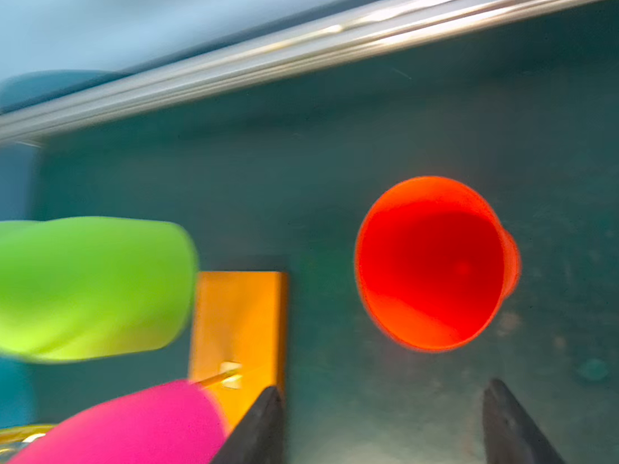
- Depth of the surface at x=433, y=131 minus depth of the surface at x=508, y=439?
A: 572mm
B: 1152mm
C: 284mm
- C: 284mm
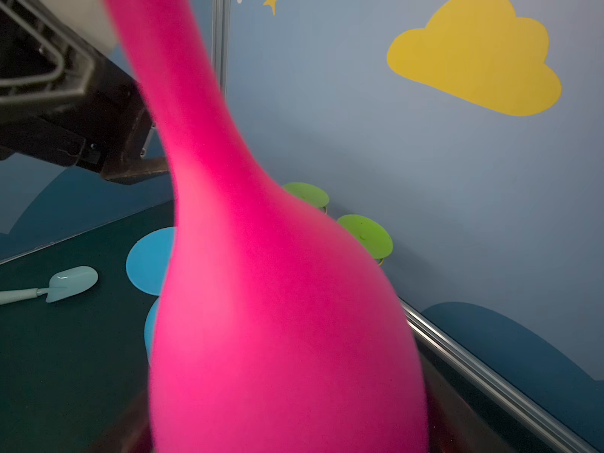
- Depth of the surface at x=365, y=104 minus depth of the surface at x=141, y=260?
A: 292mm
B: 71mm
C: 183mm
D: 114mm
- A: 292mm
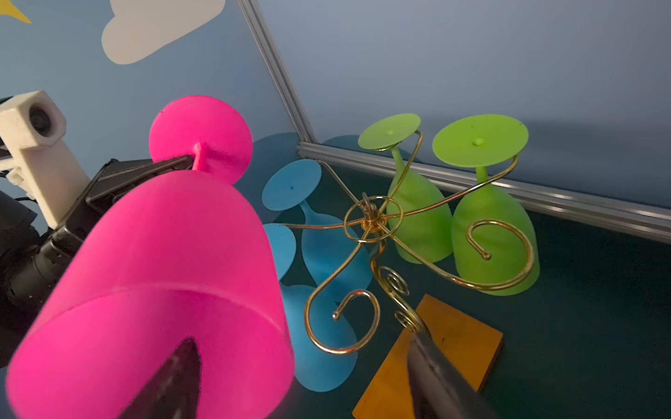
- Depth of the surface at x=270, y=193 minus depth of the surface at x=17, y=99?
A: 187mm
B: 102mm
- A: 187mm
